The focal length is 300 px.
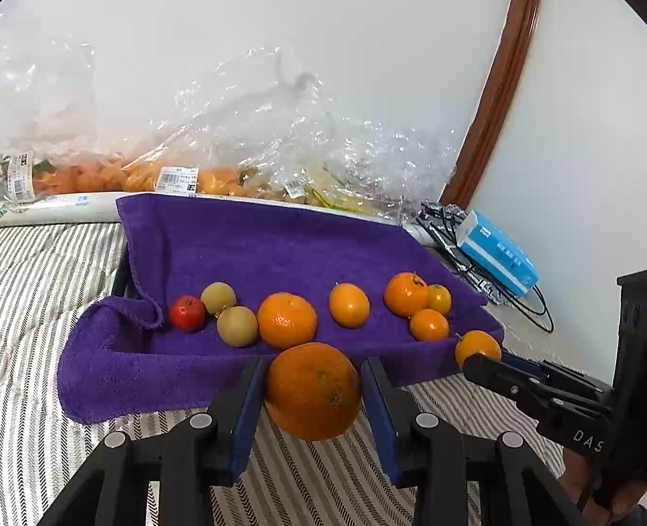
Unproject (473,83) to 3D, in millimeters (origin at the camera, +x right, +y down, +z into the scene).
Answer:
(365, -445, 553)

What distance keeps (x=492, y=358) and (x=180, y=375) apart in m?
0.181

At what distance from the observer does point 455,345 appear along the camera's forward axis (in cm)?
21.5

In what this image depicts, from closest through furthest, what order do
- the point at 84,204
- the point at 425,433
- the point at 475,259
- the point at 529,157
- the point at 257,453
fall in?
the point at 425,433, the point at 257,453, the point at 84,204, the point at 475,259, the point at 529,157

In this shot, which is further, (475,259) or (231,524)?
(475,259)

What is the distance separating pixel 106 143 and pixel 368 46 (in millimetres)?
453

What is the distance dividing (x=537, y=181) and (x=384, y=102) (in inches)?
15.32

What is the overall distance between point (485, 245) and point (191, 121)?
1.572 ft

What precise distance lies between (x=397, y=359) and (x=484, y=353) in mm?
60

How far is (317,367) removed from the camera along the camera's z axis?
107 mm

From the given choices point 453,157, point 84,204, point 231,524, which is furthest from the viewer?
point 453,157

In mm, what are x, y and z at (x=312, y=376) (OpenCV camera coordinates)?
(-4, 43, 104)

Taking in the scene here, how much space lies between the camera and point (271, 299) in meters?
0.195

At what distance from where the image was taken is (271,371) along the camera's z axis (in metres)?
0.109

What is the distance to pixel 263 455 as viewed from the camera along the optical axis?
5.21 inches

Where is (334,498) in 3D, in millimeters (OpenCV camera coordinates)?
(7, 126, 121)

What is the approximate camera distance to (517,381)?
13.5 centimetres

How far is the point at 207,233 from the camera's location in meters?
0.281

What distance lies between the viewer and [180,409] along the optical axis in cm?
13.6

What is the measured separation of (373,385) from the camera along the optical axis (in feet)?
0.315

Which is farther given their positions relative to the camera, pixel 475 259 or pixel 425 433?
pixel 475 259

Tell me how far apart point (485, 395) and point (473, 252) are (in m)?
0.276

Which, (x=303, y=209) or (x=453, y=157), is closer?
(x=303, y=209)
